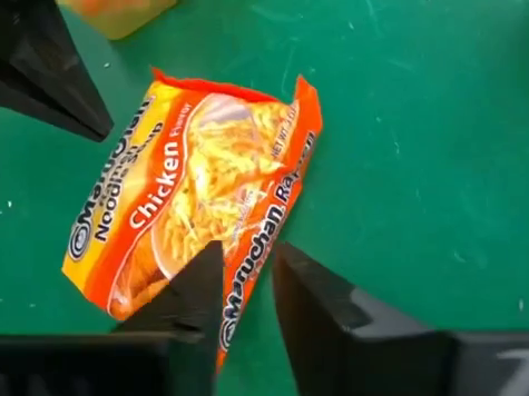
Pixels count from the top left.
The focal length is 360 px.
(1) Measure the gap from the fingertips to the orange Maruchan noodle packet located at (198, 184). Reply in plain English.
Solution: Measured from the fingertips, the orange Maruchan noodle packet is 66 mm away.
